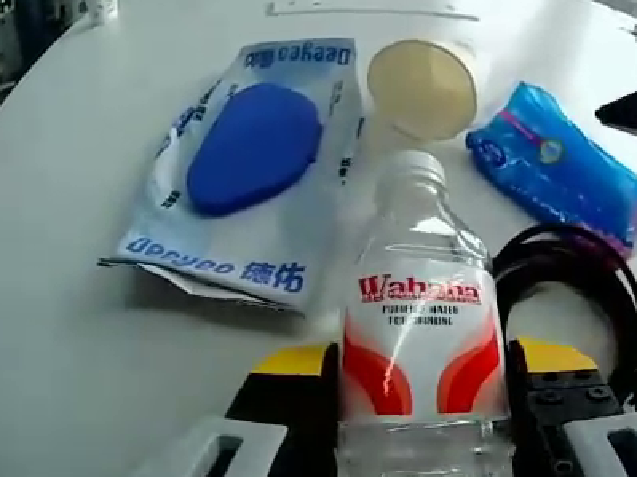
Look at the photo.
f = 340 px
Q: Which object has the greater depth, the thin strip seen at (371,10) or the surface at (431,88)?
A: The thin strip seen at (371,10).
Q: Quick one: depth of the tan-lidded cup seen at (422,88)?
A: Approximately 18.6 centimetres.
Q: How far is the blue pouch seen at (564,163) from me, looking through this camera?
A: Approximately 17.2 centimetres.
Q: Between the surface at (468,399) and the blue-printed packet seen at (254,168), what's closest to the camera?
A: The surface at (468,399).
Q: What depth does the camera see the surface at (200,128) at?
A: Approximately 21.7 centimetres.
